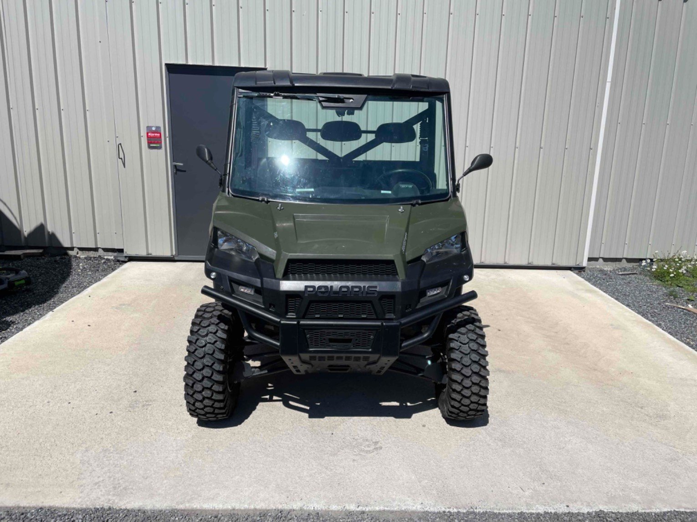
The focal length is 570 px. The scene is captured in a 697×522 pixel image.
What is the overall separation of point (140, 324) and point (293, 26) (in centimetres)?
398

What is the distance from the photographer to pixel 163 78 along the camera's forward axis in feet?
22.7

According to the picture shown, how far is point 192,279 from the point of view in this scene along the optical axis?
676 cm

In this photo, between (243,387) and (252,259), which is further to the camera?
(243,387)

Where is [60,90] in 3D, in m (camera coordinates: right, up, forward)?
(-3.49, 2.07, 6.93)

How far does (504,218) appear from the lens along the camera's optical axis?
7.45 meters

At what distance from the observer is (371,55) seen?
23.0 ft

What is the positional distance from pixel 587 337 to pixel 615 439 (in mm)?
1915

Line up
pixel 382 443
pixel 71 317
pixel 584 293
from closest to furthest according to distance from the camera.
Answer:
1. pixel 382 443
2. pixel 71 317
3. pixel 584 293

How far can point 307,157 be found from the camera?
12.8 ft

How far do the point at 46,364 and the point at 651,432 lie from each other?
14.5 feet

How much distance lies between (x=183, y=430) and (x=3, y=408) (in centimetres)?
124

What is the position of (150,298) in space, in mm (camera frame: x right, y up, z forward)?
(-2111, -402, 6066)

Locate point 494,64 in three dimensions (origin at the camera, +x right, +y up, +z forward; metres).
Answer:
(1.81, 2.44, 7.06)

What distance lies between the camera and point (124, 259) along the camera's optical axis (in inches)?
289

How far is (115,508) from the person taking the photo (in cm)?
289

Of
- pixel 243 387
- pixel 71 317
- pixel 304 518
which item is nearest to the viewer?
pixel 304 518

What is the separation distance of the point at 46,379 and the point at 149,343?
3.00ft

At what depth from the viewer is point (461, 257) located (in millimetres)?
3559

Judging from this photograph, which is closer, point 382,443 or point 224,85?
point 382,443

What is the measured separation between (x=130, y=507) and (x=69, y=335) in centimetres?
256

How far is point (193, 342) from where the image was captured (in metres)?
3.48

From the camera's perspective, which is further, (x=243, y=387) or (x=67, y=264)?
(x=67, y=264)
